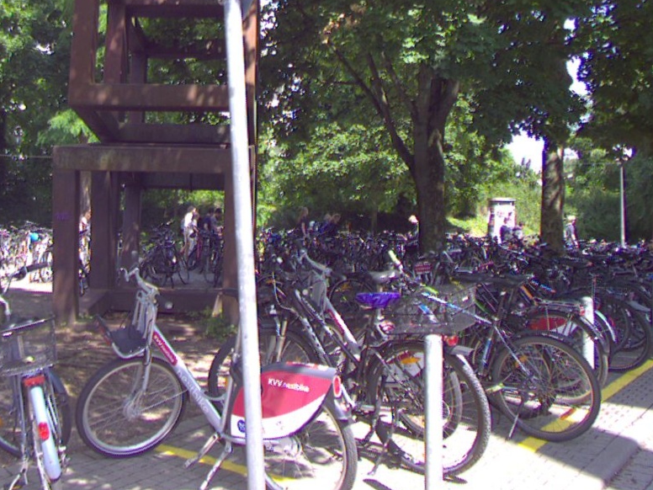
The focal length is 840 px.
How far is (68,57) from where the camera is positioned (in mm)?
30240

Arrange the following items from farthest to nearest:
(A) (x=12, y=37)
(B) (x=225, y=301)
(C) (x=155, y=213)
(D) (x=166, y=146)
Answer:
(C) (x=155, y=213), (A) (x=12, y=37), (D) (x=166, y=146), (B) (x=225, y=301)

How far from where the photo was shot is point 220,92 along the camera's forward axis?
953cm

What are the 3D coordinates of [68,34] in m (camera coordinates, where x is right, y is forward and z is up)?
(-9.99, 31.07, 7.91)

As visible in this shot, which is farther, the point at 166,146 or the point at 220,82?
the point at 166,146

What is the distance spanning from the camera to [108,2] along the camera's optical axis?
1142cm

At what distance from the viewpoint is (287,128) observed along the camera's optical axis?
17282 millimetres

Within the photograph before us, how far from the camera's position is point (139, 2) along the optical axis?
11.5 m

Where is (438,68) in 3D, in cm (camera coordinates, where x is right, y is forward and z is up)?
(122, 976, 191)

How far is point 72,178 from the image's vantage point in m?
8.98

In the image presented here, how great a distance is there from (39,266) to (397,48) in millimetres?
6078

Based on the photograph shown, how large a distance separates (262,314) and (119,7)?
182 inches

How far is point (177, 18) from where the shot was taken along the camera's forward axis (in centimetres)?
1337

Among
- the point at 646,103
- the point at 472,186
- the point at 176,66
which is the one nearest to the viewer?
the point at 646,103

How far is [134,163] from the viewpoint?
898cm

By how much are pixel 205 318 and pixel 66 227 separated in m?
2.52

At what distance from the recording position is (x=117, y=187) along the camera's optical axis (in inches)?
454

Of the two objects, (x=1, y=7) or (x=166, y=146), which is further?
(x=1, y=7)

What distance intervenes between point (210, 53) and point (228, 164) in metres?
5.34

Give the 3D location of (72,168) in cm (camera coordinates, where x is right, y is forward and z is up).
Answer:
(-280, 894, 80)

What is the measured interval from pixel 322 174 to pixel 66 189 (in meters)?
23.5

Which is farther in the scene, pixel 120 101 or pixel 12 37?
pixel 12 37

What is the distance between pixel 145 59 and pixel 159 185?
2.08m
